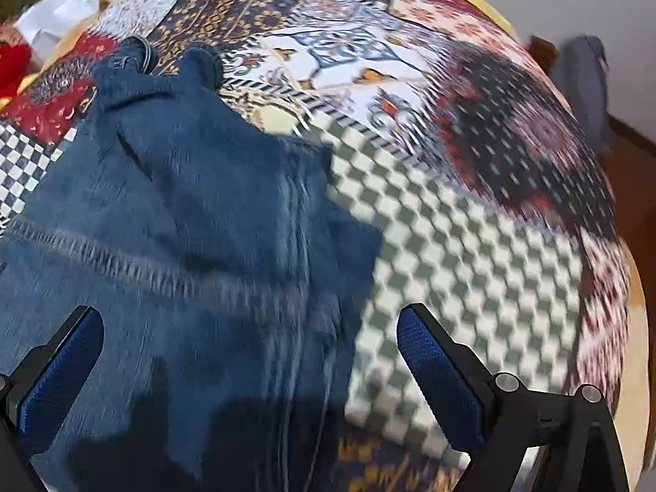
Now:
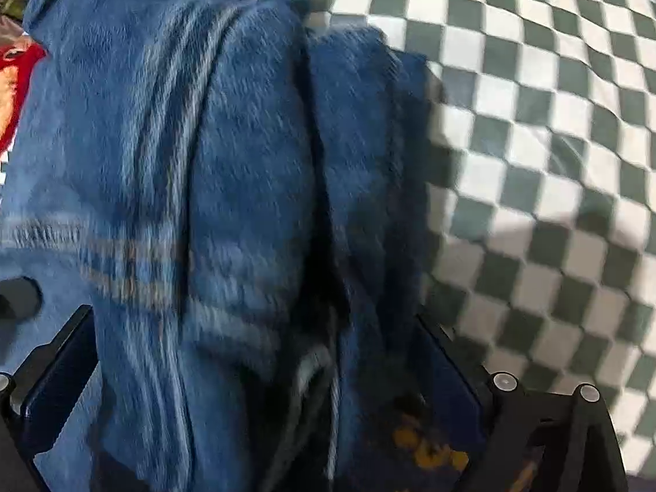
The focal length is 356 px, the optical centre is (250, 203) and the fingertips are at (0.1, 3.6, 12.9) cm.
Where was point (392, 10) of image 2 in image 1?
[369, 201]
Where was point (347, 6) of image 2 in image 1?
[347, 189]
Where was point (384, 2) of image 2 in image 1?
[366, 194]
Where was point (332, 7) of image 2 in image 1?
[339, 187]
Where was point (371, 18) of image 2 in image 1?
[358, 203]
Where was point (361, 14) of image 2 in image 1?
[353, 198]
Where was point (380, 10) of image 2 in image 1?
[363, 199]
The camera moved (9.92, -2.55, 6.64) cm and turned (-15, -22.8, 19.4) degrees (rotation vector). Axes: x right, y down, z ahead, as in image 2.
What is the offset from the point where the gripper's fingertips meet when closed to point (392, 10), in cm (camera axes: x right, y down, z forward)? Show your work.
In image 1: (369, 201)
Lens distortion: too large to triangulate
Depth ≈ 11.6 cm
Right of the camera ≈ 5.6 cm
Down from the camera ≈ -7.5 cm
From the fingertips = (right, down, depth) - fingertips = (5.6, -7.5, 11.6) - (0.1, 3.6, 12.9) = (5.5, -11.1, -1.3) cm
Between the fingers? no
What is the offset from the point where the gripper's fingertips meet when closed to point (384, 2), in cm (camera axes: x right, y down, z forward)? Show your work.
In image 1: (366, 194)
Lens distortion: too large to triangulate
Depth ≈ 11.8 cm
Right of the camera ≈ 5.4 cm
Down from the camera ≈ -8.0 cm
From the fingertips = (right, down, depth) - fingertips = (5.4, -8.0, 11.8) - (0.1, 3.6, 12.9) = (5.3, -11.6, -1.1) cm
Between the fingers? no
